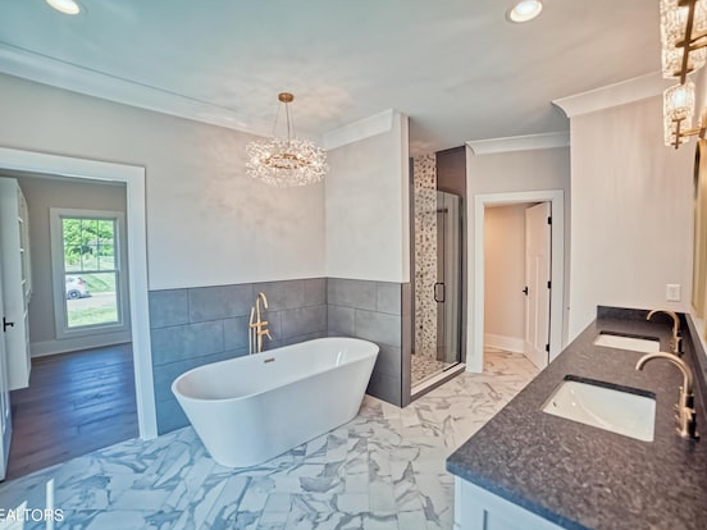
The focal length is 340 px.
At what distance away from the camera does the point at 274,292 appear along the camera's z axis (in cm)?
344

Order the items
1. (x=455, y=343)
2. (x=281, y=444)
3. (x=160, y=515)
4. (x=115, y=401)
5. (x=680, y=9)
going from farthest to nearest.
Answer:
(x=455, y=343) → (x=115, y=401) → (x=281, y=444) → (x=160, y=515) → (x=680, y=9)

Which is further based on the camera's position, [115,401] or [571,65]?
[115,401]

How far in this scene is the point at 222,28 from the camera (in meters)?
1.89

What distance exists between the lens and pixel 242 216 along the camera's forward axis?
319 cm

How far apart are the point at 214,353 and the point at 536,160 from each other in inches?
150

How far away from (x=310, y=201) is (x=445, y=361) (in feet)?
8.42

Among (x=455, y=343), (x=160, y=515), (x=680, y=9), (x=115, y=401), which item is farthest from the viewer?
(x=455, y=343)

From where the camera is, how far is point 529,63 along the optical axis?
7.32 feet

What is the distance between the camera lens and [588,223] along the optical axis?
2644mm

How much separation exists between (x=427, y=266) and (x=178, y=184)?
9.50 ft

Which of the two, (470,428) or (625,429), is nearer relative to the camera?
(625,429)

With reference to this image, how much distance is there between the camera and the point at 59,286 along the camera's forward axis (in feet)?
16.9

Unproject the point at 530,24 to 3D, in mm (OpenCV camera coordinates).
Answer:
(962, -1301, 1839)

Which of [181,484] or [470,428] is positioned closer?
[181,484]

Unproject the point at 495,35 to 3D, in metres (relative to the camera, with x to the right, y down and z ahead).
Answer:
(0.81, -1.31, 1.93)

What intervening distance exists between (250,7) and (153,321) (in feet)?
7.44

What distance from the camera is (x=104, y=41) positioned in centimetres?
202

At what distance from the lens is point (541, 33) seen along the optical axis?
6.29ft

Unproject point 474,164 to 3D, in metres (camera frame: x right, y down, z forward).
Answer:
(1.44, -1.19, 4.02)

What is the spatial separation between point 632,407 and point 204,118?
11.1 feet

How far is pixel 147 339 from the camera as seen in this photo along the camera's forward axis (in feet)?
8.82

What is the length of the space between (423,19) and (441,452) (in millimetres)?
2779
